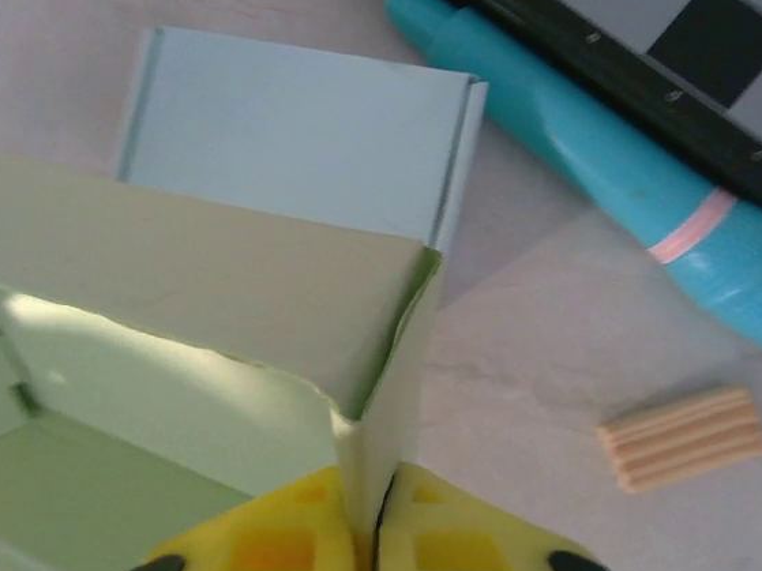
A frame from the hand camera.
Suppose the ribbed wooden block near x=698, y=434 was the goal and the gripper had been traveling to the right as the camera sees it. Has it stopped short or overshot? Stopped short
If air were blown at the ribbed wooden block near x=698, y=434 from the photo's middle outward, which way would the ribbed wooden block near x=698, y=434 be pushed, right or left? Right
